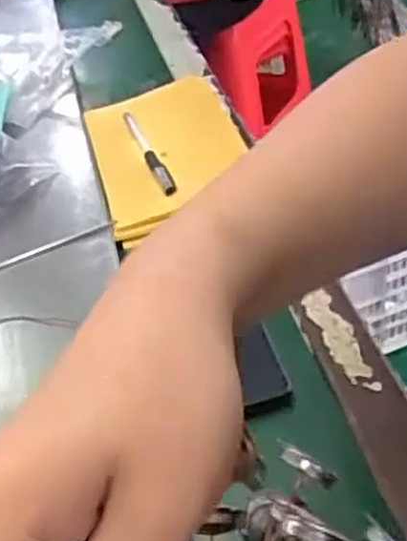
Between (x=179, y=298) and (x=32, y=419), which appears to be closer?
(x=32, y=419)

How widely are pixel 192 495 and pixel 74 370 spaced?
4.7cm

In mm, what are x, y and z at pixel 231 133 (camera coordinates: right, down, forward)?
(26, -128, 696)

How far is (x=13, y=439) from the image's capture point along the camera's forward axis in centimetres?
20.1

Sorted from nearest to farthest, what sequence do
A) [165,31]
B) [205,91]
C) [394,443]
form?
1. [394,443]
2. [205,91]
3. [165,31]

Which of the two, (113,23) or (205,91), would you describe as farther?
(113,23)

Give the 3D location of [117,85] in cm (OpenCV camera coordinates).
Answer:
(-9.6, -20.8, 83.1)

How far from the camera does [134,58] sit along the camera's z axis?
0.855 metres

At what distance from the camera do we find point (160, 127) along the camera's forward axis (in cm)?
68.1

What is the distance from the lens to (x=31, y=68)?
784mm

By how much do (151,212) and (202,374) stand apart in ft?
1.320

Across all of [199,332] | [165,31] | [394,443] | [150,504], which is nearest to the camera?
[150,504]

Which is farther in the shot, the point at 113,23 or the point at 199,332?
the point at 113,23

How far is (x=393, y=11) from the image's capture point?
2.458 m

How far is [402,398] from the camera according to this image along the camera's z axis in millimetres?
442

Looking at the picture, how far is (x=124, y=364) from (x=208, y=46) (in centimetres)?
171.0

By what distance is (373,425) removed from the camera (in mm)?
426

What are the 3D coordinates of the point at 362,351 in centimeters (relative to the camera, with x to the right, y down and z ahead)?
(9.7, 4.9, 46.5)

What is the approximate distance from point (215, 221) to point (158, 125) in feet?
1.475

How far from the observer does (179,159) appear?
65.4 cm

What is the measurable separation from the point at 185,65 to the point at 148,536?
2.372ft

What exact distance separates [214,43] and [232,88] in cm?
24.0

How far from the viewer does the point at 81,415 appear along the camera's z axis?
20.4 centimetres
